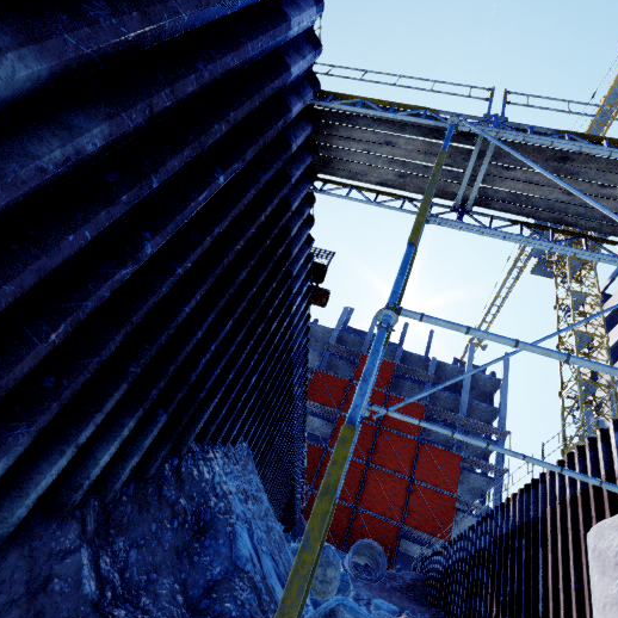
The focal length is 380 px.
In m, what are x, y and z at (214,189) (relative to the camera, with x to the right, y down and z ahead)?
(-1.03, -1.27, 4.23)

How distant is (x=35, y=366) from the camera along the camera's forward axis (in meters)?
2.71

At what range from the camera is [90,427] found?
330cm

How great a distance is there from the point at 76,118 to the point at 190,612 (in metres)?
4.34

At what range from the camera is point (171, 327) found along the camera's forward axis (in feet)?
13.5

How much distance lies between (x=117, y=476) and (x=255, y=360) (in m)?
3.65

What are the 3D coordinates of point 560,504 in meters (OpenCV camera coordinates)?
(6.75, 5.27, 9.89)

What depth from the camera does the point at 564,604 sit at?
833cm

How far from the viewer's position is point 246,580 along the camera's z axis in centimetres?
426

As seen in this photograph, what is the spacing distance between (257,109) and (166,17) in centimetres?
198

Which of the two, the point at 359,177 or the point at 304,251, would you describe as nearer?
the point at 359,177

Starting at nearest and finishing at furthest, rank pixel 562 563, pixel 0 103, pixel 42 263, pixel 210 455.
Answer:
pixel 0 103 → pixel 42 263 → pixel 210 455 → pixel 562 563

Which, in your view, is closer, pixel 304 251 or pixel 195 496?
pixel 195 496

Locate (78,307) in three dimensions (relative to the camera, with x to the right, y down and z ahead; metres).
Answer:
(-1.74, 0.00, 2.88)

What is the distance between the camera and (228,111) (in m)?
4.16

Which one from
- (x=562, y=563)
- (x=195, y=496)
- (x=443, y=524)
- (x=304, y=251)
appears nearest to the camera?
(x=195, y=496)

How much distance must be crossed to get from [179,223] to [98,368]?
60.7 inches

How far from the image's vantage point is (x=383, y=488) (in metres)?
32.0

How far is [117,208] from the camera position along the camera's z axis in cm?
301

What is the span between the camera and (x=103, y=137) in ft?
8.98

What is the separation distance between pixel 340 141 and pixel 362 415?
5.03 metres

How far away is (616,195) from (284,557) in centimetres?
795
